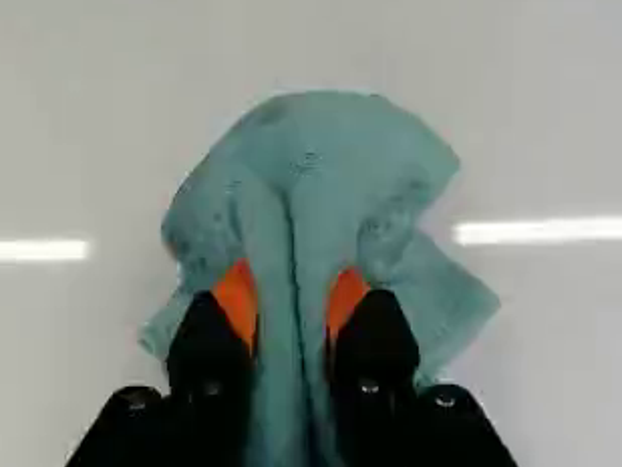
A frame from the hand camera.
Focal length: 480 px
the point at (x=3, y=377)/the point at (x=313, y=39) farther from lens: the point at (x=313, y=39)
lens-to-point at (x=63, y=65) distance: 322 millimetres
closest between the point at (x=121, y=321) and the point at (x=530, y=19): the point at (x=121, y=321)
